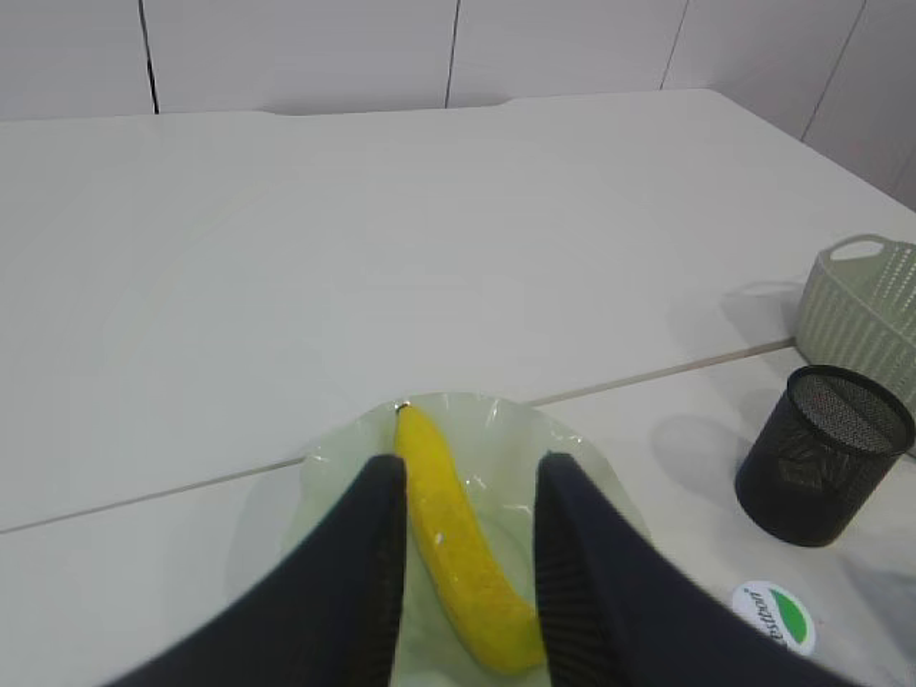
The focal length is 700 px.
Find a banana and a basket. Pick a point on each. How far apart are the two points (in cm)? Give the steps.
Banana: at (494, 621), depth ≈ 38.5 cm
Basket: at (856, 314), depth ≈ 60.4 cm
Gap in the image plane ≈ 36.1 cm
Depth gap = 60.4 - 38.5 = 21.9 cm
Total distance = sqrt(gap in the image plane^2 + depth gap^2) = sqrt(36.1^2 + 21.9^2) = 42.2 cm
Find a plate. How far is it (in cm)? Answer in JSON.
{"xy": [497, 437], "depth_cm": 50.2}
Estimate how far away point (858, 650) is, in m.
0.450
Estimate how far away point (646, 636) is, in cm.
6.8
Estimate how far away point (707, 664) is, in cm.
6.3
